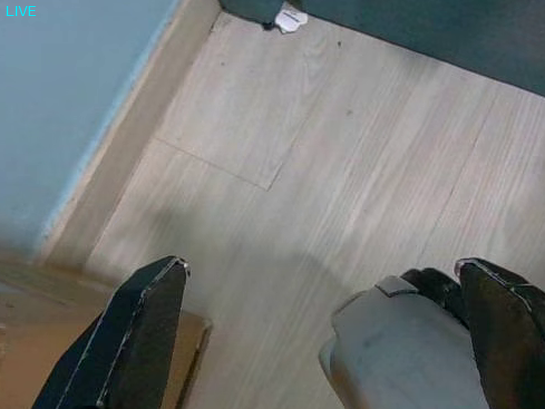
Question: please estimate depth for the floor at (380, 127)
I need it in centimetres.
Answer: Roughly 55.8 cm

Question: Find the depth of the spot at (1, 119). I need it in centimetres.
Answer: Roughly 41.8 cm

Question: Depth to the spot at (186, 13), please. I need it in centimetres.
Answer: Roughly 58.0 cm

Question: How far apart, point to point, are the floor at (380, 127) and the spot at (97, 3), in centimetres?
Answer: Roughly 33.5 cm

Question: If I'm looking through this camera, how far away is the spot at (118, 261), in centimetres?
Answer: Roughly 56.5 cm

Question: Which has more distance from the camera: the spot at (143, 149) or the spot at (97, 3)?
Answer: The spot at (143, 149)

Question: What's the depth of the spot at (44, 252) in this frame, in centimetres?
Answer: Roughly 52.0 cm

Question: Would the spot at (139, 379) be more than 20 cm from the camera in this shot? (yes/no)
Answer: No

